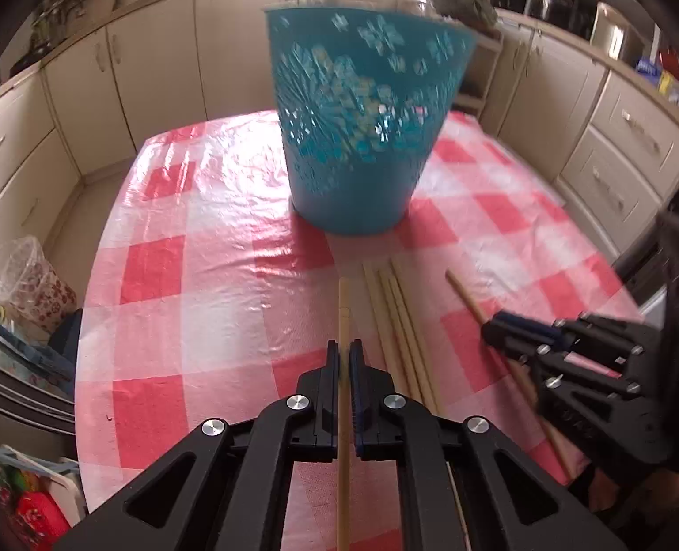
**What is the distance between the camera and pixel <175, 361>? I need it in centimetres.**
13.5 cm, roughly.

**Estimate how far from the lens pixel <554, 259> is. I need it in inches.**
Around 8.4 in.

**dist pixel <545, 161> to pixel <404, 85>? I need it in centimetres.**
~93.4 cm

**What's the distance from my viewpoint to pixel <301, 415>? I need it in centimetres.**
Close to 7.3 cm.

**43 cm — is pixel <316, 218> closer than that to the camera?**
yes

